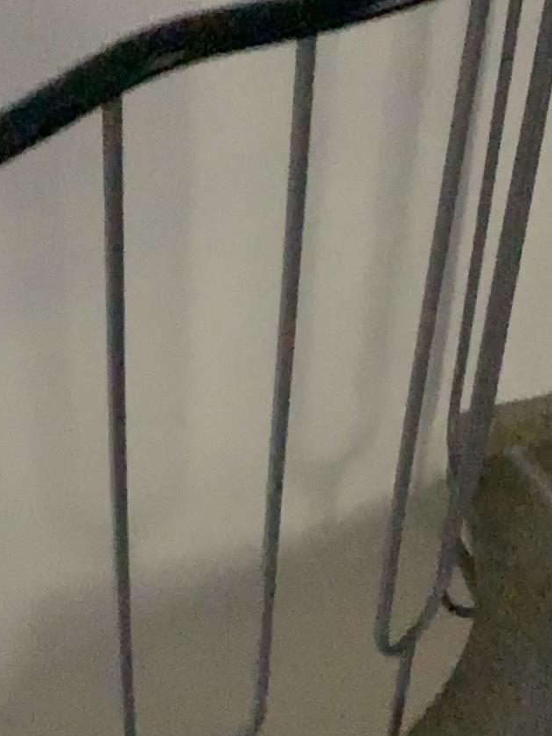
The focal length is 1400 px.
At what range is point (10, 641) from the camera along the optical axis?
1915mm

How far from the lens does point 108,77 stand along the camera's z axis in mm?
983

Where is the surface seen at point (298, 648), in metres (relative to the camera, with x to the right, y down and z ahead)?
(0.03, 0.43, 2.16)

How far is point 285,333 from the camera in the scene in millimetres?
1181

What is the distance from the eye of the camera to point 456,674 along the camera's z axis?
1.69 m

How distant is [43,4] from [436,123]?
497 mm

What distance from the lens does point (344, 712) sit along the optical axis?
2207 millimetres

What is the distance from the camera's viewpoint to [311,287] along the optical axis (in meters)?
1.76

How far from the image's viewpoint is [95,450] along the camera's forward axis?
1.81m

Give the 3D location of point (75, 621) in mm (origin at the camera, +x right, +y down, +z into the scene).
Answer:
(-281, 356, 1952)

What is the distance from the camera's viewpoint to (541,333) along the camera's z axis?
1.92 meters

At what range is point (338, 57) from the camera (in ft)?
5.23

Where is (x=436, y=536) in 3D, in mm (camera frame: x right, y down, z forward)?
(209, 220, 1827)
